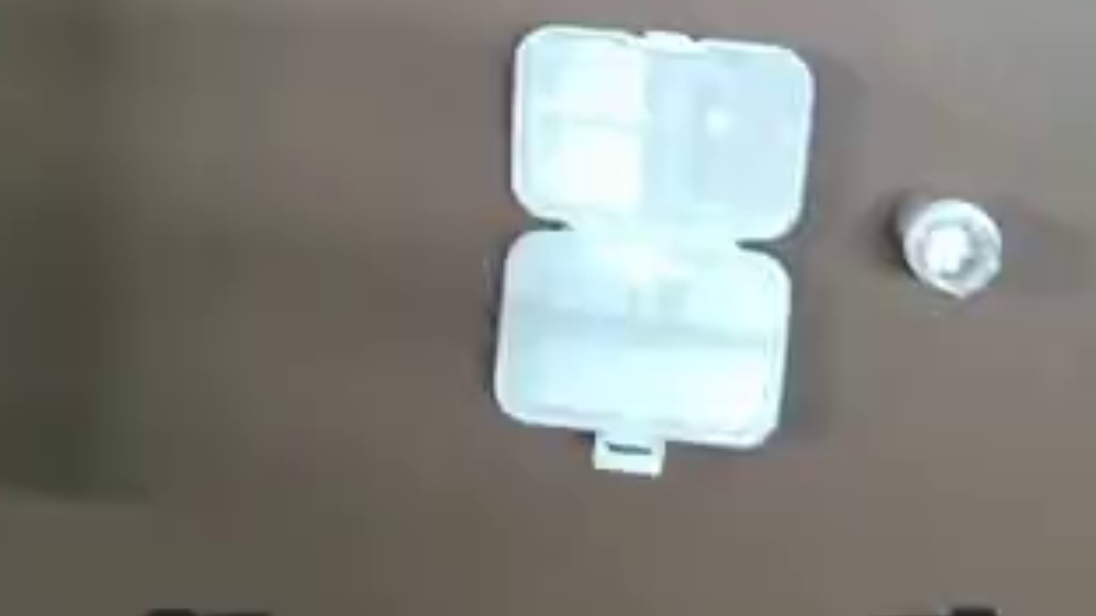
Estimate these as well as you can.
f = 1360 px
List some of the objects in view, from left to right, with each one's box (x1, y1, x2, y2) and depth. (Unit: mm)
1. open white plastic case: [494, 28, 812, 476]; 524 mm
2. small white cap: [896, 200, 1001, 298]; 490 mm

